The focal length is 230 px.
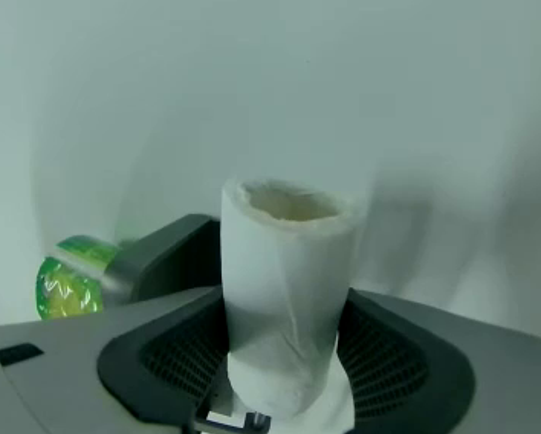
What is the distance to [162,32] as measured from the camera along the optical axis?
0.140m

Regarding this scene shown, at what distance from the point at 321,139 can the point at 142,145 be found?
0.475 feet

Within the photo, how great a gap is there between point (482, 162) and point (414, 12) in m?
0.119

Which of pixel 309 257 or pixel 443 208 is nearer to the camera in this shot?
pixel 309 257

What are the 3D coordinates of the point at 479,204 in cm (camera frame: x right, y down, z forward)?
(15.5, -0.2, 13.6)

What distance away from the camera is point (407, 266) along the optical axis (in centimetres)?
16.3

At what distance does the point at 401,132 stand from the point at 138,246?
0.562 ft

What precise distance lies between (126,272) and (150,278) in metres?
0.025

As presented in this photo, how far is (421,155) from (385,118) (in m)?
0.036

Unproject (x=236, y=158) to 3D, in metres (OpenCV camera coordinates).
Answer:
(-0.025, -0.042, 0.162)

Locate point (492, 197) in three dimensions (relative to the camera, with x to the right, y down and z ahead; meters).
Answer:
(0.167, -0.006, 0.132)

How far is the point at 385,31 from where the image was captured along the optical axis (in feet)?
0.365

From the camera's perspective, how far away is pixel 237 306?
0.084 meters

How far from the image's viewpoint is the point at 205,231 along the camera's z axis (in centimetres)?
14.2

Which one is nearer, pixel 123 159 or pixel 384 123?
pixel 384 123

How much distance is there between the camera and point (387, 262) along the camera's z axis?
16.5cm

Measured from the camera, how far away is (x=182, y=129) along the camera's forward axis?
16.2cm

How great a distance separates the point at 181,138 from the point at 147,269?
9.9 cm

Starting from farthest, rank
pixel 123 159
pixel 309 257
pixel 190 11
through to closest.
1. pixel 123 159
2. pixel 190 11
3. pixel 309 257

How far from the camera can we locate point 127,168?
0.605 ft

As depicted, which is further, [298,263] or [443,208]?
[443,208]

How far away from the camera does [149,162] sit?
17.8 cm

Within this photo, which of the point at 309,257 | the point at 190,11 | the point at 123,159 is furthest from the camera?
the point at 123,159
